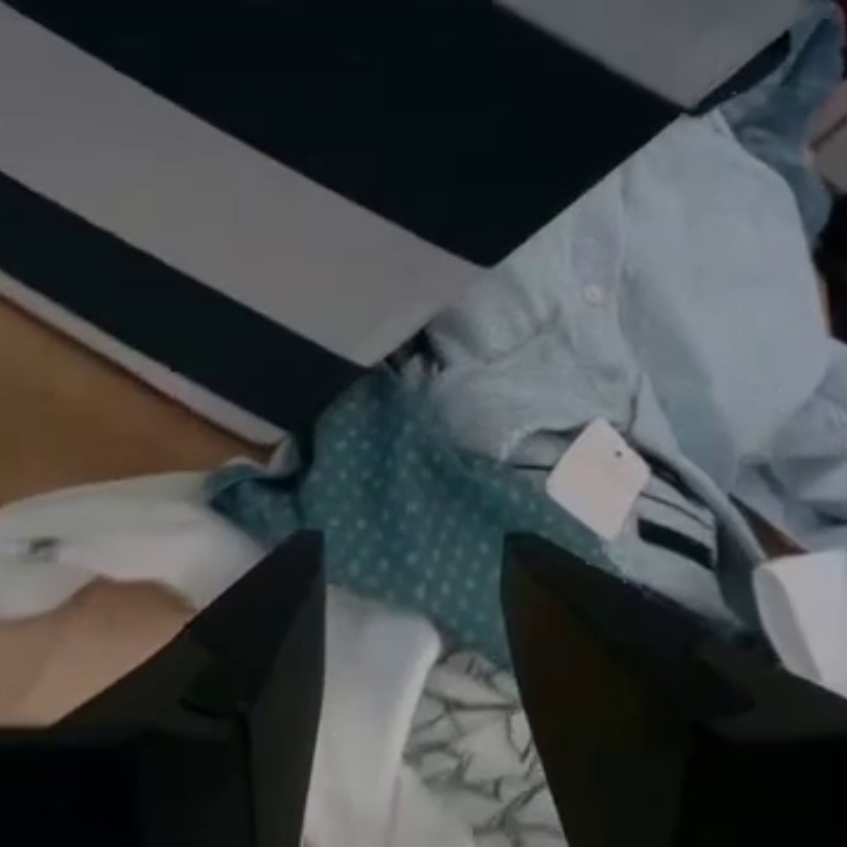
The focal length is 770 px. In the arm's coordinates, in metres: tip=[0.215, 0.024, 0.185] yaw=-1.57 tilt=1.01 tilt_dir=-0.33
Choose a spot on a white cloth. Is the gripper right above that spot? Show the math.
White cloth: at (135, 530)
Going straight down, the gripper lands at: (122, 772)
Offset right in the image ~ -0.013 m
Offset up in the image ~ 0.073 m
Image right, in the arm's axes = (cos(yaw), sin(yaw)) = (cos(-1.57), sin(-1.57)) = (0.001, -1.000)
Image up, in the arm's axes = (-sin(yaw), cos(yaw)) = (1.000, 0.001)
Move = offset right * image right + offset up * image up = -0.013 * (0.001, -1.000) + 0.073 * (1.000, 0.001) = (0.073, 0.013) m
Goal = tip + move = (0.215, 0.024) + (0.073, 0.013) = (0.288, 0.037) m
Length of the move = sqrt(0.073**2 + 0.013**2) = 0.074 m
Lined up (within 0.02 m)? 0.074 >= 0.02, so no
